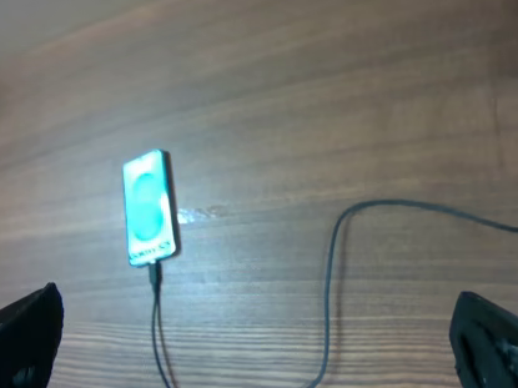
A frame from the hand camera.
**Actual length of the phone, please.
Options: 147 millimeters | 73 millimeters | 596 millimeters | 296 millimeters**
147 millimeters

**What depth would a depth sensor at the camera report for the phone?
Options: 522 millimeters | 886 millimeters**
522 millimeters

